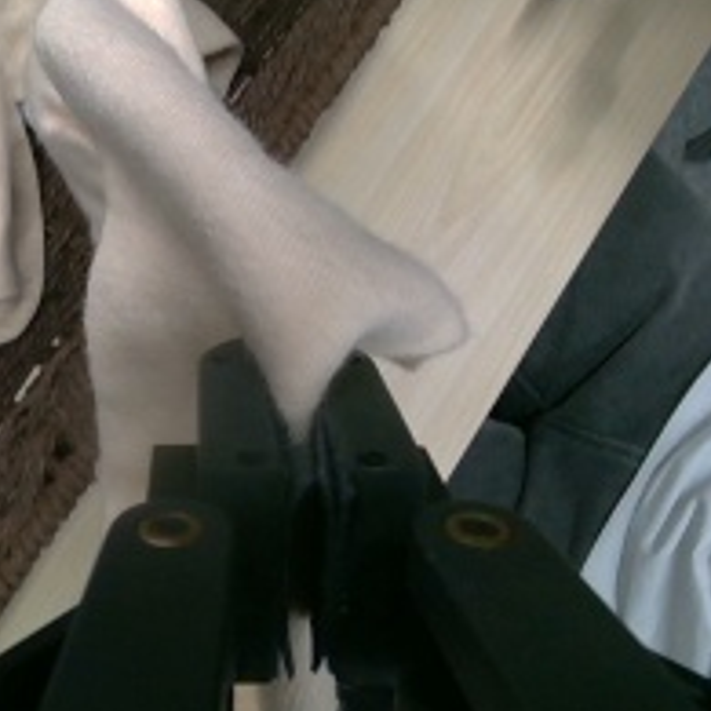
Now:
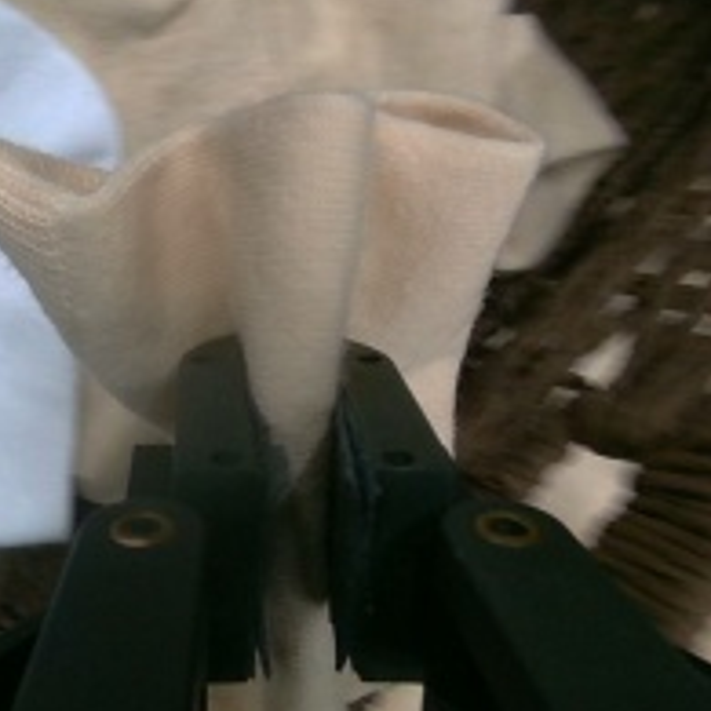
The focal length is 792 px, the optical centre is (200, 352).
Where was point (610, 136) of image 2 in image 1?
[231, 39]
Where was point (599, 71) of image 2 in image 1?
out of view
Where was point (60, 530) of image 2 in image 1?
out of view
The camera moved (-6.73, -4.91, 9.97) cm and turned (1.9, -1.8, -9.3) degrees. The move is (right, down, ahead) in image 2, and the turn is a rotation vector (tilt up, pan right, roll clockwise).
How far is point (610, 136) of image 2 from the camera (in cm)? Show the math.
In image 1: (231, 39)
Lens distortion: small
Corrected for the turn = (231, 39) rotated by (-1.9, 1.8, 9.3) degrees = (303, 79)
Shift in x = 303 - 610 = -307 px
Pixels from centre = 303 - 200 = 103 px
Depth = (focal length × move right - pixels from centre × move ahead) / shift = (792 × (-6.73) - 103 × 9.97) / (-307) = (-5330.16 - 1026.91) / (-307) = -6357.07 / (-307) = 20.7 cm
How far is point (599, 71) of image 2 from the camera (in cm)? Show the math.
In image 1: out of view, so can't triangulate
Depth by eye ≈ 22.8 cm
